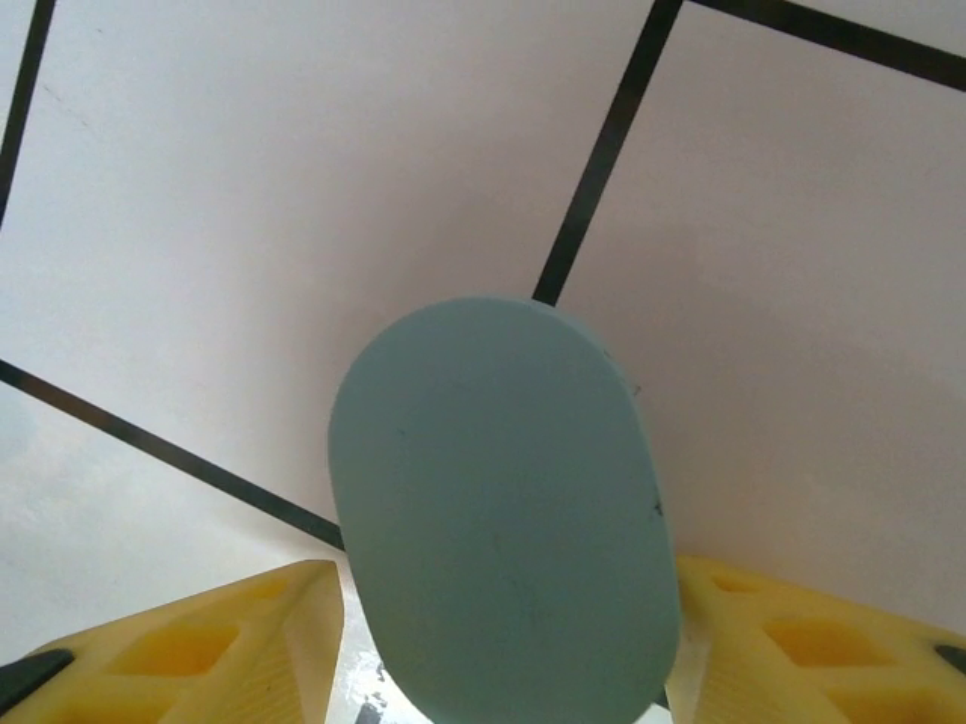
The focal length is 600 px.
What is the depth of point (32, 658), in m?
0.06
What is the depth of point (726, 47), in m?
0.08
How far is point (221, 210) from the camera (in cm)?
10.1
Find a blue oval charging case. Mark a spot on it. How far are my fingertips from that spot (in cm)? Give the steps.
Where the fingertips would meet: at (495, 588), depth ~ 9.3 cm
Blue oval charging case: at (507, 519), depth ~ 7.5 cm
Ahead = object depth - fingertip depth = 7.5 - 9.3 = -1.8 cm
Right of the fingertips ~ 0.1 cm
Down from the fingertips ~ -1.5 cm
Distance = sqrt(ahead**2 + right**2 + down**2) = sqrt((-1.8)**2 + 0.1**2 + (-1.5)**2) = 2.3 cm
